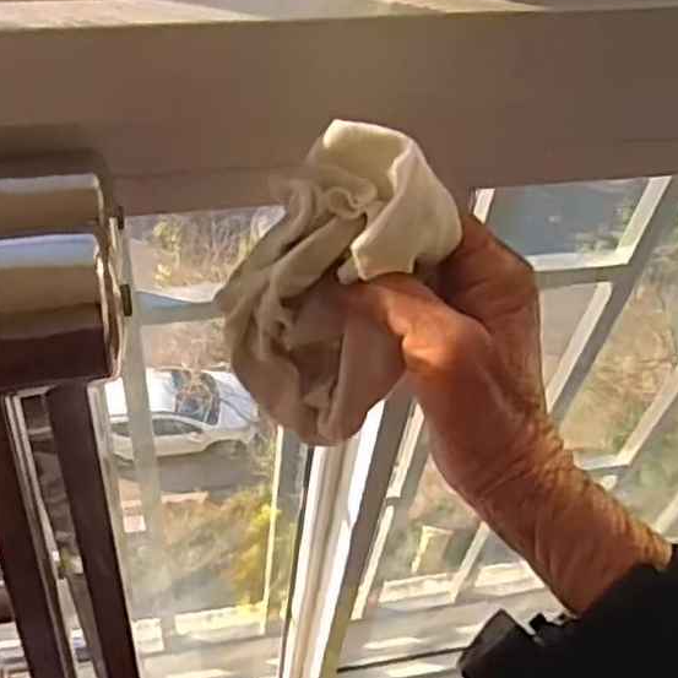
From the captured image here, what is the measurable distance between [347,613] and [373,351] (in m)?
0.96

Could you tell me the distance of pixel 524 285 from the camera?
11.82 inches

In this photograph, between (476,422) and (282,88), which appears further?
(282,88)

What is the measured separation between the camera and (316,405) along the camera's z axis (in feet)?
1.06

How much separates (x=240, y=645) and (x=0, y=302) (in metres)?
0.93

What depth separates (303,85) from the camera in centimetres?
34.0

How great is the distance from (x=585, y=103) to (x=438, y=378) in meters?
0.17

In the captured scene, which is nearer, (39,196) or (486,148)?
(39,196)

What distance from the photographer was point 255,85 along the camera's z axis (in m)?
0.34

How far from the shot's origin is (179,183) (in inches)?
13.48

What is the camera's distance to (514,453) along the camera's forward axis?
11.48 inches

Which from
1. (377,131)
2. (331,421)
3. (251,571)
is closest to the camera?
(377,131)

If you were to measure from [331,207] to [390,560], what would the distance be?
1148 millimetres

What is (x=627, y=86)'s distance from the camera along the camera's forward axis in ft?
1.23

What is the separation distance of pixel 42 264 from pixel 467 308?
5.83 inches

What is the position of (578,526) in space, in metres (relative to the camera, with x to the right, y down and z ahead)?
(0.081, 0.063, 0.288)

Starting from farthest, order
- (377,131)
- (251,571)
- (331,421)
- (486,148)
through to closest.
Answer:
(251,571) > (486,148) > (331,421) > (377,131)

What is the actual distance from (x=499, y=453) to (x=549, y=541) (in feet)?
0.12

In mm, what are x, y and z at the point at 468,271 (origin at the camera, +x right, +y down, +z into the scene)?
(47, -25, 304)

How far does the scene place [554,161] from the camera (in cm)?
39.0

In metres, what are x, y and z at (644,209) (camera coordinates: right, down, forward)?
(0.241, -0.103, 0.670)

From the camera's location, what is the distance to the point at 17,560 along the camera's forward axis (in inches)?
12.23

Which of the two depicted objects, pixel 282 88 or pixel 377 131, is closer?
pixel 377 131
